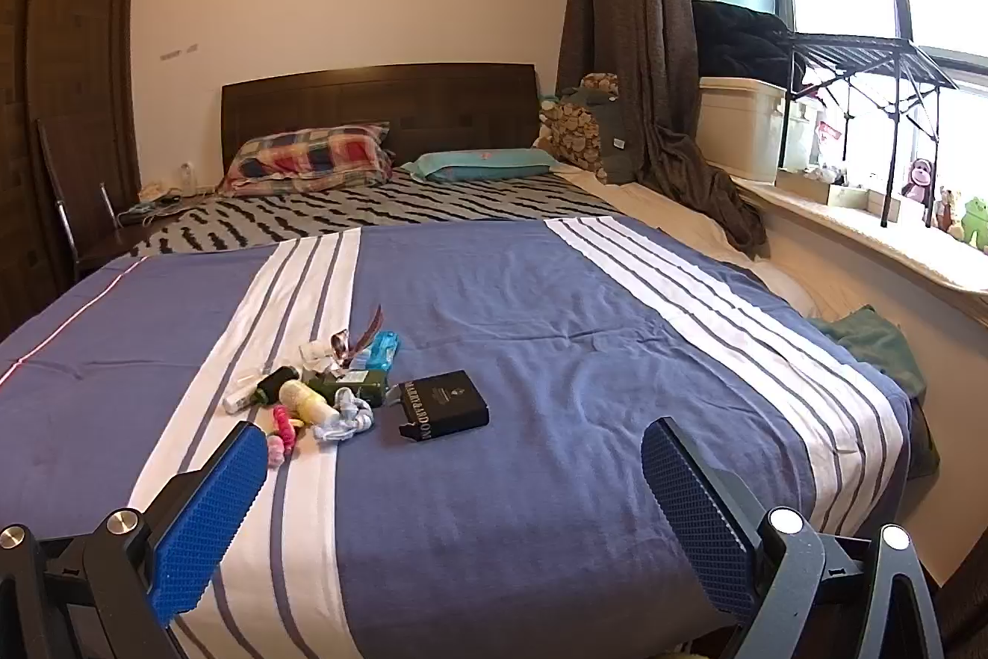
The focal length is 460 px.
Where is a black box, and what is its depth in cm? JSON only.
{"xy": [446, 406], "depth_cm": 42.1}
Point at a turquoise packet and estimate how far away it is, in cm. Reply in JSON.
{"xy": [382, 350], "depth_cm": 53.4}
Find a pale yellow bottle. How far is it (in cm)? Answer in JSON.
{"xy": [308, 402], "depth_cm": 42.7}
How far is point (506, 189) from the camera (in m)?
1.578
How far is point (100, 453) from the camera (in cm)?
36.6
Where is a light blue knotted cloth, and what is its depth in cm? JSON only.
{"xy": [345, 417], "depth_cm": 41.8}
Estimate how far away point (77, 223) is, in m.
1.381
